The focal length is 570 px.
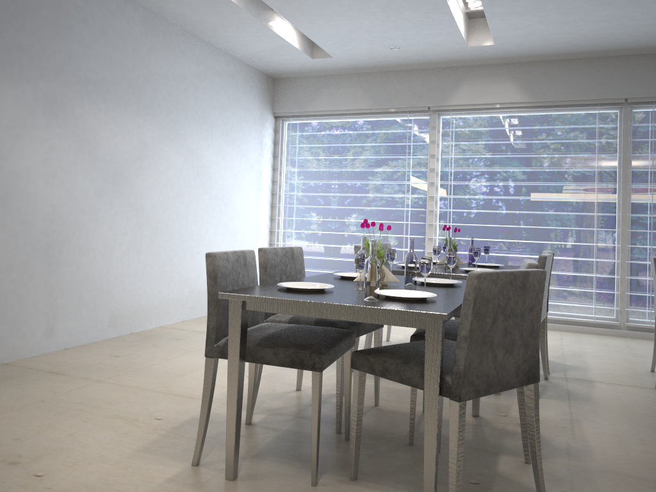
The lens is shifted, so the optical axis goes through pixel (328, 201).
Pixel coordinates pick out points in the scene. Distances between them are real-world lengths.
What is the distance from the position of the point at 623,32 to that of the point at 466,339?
3887mm

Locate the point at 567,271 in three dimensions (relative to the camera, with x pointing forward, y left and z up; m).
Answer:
(5.31, -2.25, -0.65)

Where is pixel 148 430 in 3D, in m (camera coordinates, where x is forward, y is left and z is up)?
(2.35, 0.75, -0.95)

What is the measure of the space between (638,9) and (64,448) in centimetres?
439

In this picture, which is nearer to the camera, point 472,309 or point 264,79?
point 472,309

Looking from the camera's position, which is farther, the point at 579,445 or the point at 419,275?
the point at 419,275

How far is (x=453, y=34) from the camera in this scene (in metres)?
4.70

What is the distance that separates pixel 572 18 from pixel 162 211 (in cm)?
352

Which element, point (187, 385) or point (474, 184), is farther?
point (474, 184)

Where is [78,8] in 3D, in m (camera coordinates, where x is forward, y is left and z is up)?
(3.76, 1.66, 1.28)

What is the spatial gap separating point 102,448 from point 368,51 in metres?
4.07

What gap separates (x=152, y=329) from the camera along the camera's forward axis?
14.7ft

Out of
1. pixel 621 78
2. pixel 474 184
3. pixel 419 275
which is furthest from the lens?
pixel 474 184

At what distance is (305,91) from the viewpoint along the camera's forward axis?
20.4 ft

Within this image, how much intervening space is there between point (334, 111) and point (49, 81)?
316cm

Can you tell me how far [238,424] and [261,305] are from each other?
16.4 inches

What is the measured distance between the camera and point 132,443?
2203 mm

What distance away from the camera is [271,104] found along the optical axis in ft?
20.8

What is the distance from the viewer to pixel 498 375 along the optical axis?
68.7 inches

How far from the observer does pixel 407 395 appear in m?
2.97

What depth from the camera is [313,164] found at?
249 inches

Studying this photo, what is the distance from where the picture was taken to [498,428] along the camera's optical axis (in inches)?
99.8

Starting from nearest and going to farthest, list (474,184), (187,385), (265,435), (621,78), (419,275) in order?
(265,435) < (187,385) < (419,275) < (621,78) < (474,184)
